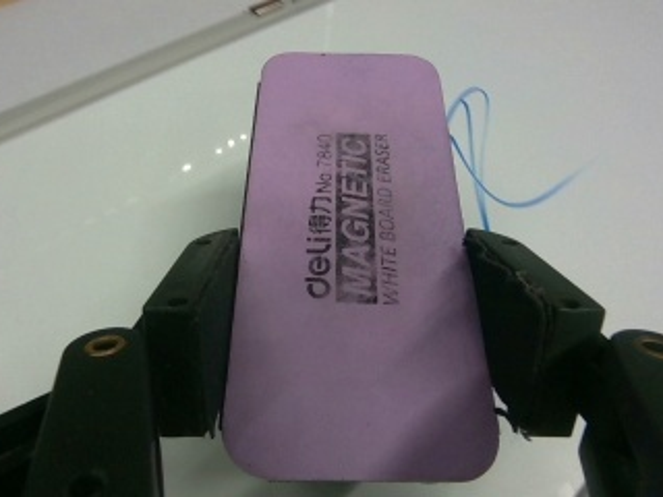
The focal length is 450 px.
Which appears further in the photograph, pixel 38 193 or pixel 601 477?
pixel 38 193

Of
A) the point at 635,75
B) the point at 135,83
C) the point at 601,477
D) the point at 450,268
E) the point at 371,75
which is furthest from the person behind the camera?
the point at 635,75

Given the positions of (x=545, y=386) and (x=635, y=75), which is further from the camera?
(x=635, y=75)

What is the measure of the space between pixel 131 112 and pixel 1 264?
85 mm

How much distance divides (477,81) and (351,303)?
7.31 inches

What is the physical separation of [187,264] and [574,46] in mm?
262

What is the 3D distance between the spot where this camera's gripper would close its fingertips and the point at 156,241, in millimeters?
85

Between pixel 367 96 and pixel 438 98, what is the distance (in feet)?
0.056

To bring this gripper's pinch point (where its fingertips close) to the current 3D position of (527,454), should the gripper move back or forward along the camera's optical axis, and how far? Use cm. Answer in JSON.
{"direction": "forward", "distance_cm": 2.1}

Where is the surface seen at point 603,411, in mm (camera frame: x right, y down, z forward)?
(39, 24, 67)

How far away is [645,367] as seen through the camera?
0.062 m

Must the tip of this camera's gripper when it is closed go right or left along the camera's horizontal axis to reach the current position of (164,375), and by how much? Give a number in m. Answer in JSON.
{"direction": "left", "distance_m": 0.030}

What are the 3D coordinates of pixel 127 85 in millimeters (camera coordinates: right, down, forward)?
(-97, -77, 208)

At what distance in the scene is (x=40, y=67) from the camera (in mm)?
225

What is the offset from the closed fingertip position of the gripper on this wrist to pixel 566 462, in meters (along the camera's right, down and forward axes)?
(0.065, 0.056, 0.021)

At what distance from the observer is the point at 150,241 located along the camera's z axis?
16.3 centimetres

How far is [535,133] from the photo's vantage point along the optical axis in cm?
21.2

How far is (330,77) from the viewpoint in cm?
11.4

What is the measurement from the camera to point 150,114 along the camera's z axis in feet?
0.653

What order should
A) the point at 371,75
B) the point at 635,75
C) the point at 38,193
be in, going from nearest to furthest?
1. the point at 371,75
2. the point at 38,193
3. the point at 635,75

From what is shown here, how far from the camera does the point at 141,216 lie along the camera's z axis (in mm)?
169

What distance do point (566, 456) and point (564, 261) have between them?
7.0cm

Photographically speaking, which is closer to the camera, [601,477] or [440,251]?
[601,477]

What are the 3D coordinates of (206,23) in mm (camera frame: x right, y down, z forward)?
(-72, -129, 254)

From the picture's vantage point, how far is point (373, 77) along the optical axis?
115 millimetres

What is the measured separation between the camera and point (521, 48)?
0.817 ft

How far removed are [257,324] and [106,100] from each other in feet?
0.556
